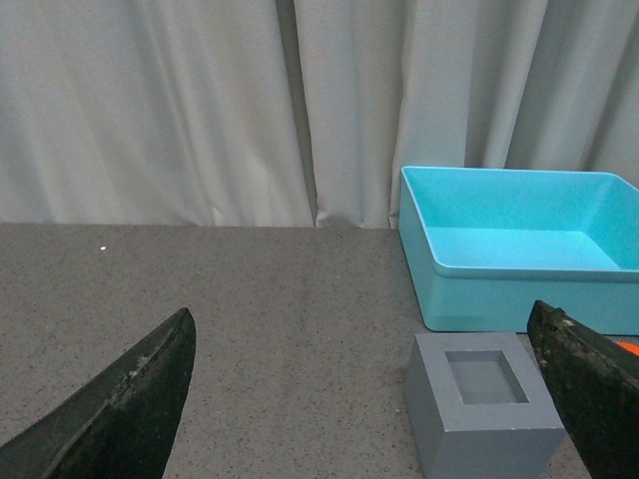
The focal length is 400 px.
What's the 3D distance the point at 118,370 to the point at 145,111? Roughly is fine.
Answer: 0.55 meters.
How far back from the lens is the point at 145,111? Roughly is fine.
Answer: 0.54 meters.
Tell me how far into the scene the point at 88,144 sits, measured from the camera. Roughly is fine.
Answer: 0.57 meters.
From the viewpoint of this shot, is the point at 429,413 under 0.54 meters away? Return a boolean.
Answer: True
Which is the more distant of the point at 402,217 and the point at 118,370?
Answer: The point at 402,217.
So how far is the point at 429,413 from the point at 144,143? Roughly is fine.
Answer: 0.50 meters.
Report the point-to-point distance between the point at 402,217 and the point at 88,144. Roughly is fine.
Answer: 0.46 meters.
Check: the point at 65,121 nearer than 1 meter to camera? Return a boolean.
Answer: True
